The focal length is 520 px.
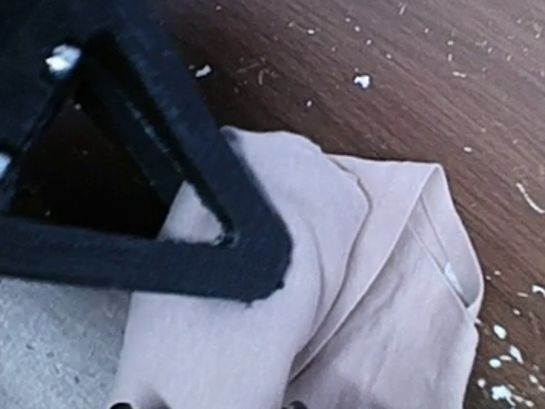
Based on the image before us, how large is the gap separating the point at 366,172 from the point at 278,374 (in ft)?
0.18

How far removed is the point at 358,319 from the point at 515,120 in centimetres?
8.1

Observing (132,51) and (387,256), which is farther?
(387,256)

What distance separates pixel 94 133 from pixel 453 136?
10.8 centimetres

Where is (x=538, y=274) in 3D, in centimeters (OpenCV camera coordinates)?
(7.7, 2.1, 13.8)

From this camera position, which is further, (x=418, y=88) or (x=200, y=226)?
(x=418, y=88)

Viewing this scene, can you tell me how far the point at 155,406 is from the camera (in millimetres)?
103

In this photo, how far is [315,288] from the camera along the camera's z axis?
0.375 ft

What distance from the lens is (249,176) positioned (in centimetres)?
10.5

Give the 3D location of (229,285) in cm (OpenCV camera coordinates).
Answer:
(-0.8, 1.6, 10.4)

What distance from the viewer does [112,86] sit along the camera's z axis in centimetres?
9.4

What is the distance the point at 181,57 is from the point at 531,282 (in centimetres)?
12.7

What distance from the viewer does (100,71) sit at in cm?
9.1

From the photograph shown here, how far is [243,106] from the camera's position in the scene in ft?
0.51

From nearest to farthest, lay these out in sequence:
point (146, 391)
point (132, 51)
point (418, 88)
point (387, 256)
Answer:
1. point (132, 51)
2. point (146, 391)
3. point (387, 256)
4. point (418, 88)

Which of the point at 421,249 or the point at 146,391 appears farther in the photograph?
the point at 421,249

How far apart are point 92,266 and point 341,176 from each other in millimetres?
63

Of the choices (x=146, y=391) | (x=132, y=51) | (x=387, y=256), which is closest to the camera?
(x=132, y=51)

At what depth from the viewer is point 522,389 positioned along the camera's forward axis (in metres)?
0.13

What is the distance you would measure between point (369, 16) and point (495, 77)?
0.154 ft

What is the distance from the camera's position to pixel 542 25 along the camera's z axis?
0.16 metres

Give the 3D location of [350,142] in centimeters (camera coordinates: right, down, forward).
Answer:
(2.3, -1.8, 15.2)

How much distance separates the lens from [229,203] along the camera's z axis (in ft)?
0.33
